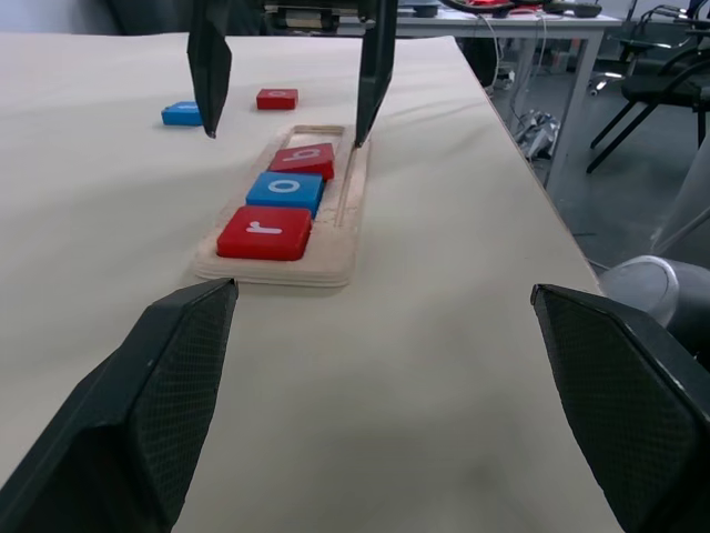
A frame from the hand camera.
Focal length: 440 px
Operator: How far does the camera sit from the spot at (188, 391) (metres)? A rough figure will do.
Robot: 0.07 m
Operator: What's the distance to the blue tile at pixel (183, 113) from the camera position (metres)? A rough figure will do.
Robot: 0.29 m
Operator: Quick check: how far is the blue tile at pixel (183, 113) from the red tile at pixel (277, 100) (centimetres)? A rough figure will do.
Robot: 7 cm
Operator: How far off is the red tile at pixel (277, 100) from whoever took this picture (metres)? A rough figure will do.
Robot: 0.32 m
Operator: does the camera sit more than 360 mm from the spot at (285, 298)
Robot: nope
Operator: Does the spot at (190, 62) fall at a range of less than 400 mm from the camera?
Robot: yep
